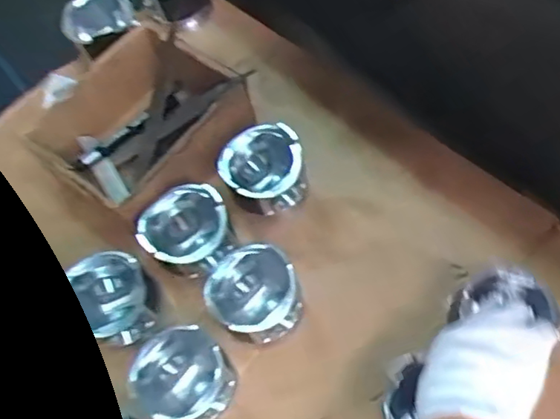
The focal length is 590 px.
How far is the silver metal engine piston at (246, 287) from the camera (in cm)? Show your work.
Endpoints: (258, 243), (258, 343)
Real size ≈ 9.7 cm
Apparent size = 343 - 243 = 100 px
Distance from the camera = focal length · real size / apparent size = 590 · 9.7 / 100 = 57.2 cm
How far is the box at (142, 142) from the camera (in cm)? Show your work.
Endpoints: (254, 70), (128, 220)
Real size ≈ 21.6 cm
Apparent size = √((254 - 128)² + (220 - 70)²) = 196 px
Distance from the camera = focal length · real size / apparent size = 590 · 21.6 / 196 = 65.0 cm
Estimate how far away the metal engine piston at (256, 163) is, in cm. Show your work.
Endpoints: (263, 123), (263, 215)
Real size ≈ 9.8 cm
Apparent size = 215 - 123 = 92 px
Distance from the camera = focal length · real size / apparent size = 590 · 9.8 / 92 = 62.8 cm
